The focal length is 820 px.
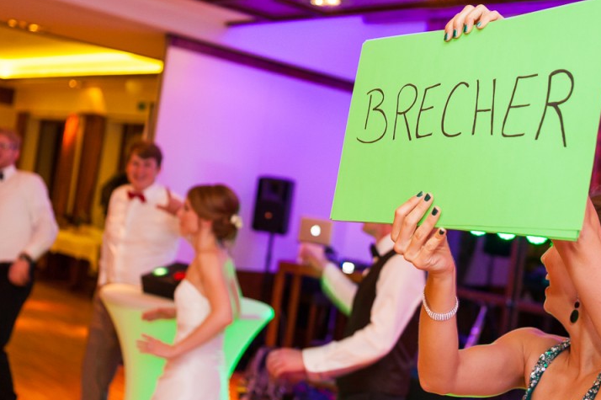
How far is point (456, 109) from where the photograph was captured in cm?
130

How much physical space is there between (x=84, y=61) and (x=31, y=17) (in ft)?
16.9

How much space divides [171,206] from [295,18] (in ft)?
7.48

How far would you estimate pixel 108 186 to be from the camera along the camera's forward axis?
7.27m

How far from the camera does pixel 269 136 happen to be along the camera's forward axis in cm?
846

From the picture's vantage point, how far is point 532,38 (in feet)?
4.04

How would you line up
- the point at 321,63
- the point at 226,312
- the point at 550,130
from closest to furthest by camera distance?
the point at 550,130
the point at 226,312
the point at 321,63

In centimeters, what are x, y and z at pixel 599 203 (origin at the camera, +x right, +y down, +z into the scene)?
(53, 1, 143)

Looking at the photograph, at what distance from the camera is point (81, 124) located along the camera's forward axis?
13.3m

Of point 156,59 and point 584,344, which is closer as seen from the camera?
point 584,344

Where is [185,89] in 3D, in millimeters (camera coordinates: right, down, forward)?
(-1063, -1023, 7652)

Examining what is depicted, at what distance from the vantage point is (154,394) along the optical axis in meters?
3.97

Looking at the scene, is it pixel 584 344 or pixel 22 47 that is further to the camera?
pixel 22 47

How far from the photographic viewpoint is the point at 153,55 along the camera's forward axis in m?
8.29

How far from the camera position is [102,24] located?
7.21 m

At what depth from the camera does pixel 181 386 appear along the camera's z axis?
155 inches

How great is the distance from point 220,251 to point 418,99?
2.86 meters

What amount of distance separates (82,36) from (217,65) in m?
1.33

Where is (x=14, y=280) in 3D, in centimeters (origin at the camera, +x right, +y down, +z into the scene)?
(-171, 48, 501)

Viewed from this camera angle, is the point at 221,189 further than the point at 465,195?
Yes

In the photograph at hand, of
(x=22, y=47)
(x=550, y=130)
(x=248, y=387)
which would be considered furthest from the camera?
(x=22, y=47)

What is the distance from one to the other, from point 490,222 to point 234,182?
23.2 ft

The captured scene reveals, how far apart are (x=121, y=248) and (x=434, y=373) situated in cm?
416
